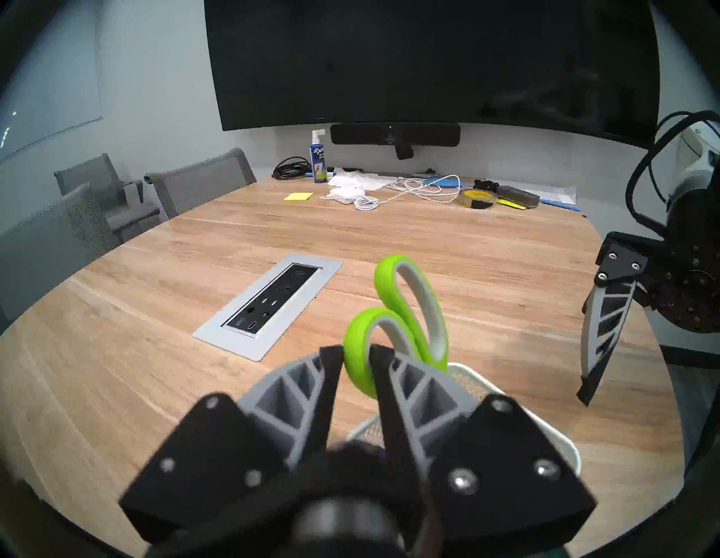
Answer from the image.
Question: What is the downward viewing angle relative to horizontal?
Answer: 33°

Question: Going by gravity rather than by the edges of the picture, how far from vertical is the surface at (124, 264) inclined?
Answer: 90°

